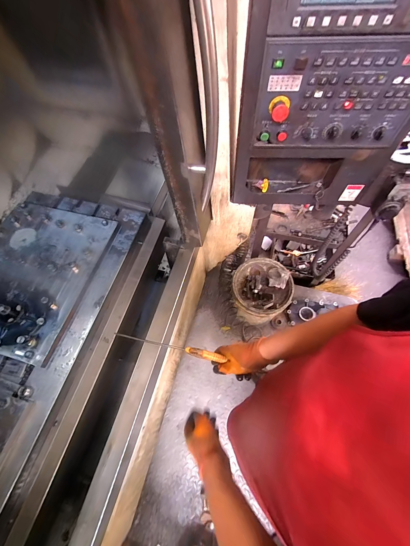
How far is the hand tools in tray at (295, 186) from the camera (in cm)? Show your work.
Edges: (250, 184), (319, 184)
Actual size parallel to the image plane ≈ 26.0 cm
Size in pixels = 319 - 250 = 69 px
Focal length ≈ 240 px
Depth = focal length * actual size / size in pixels = 240 * 26.0 / 69 = 90.4 cm
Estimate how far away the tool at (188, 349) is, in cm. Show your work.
Edges: (118, 333), (226, 362)
Actual size parallel to the image plane ≈ 28.4 cm
Size in pixels = sqrt((226 - 118)^2 + (362 - 333)^2) = 112 px
Depth = focal length * actual size / size in pixels = 240 * 28.4 / 112 = 60.9 cm
